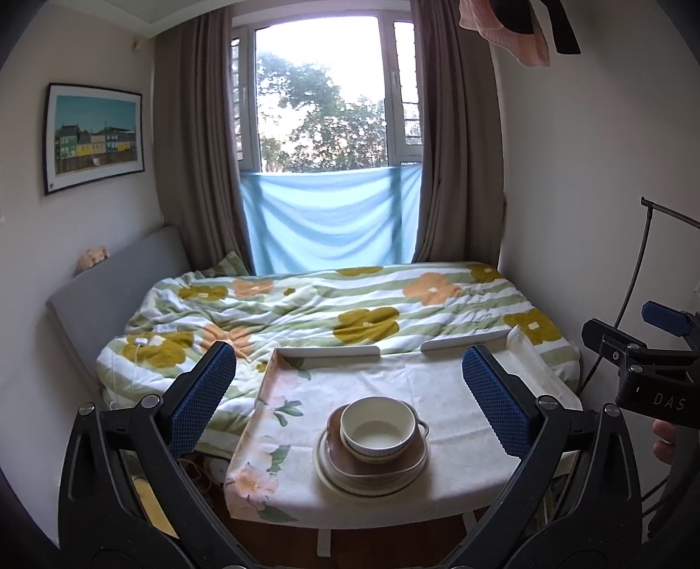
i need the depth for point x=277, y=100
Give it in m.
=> About 1.46 metres
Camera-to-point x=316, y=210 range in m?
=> About 1.71 metres
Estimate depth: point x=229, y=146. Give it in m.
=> About 1.41 metres
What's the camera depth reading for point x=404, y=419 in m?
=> About 0.38 metres
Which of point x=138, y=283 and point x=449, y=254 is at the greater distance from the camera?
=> Point x=449, y=254
